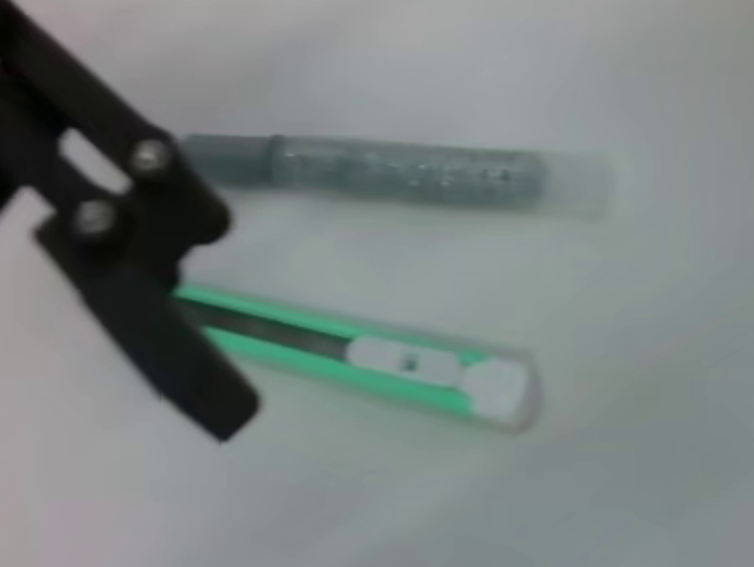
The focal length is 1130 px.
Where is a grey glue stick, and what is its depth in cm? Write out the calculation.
Pixel: (391, 175)
Opposite edges: (393, 201), (397, 143)
Size in pixels = √((397 − 393)² + (201 − 143)²) = 58 px
Real size ≈ 1.6 cm
Depth = focal length × real size / size in pixels = 1130 × 1.6 / 58 = 31.2 cm
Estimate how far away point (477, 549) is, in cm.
26.6
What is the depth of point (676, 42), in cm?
30.7
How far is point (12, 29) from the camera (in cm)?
16.3
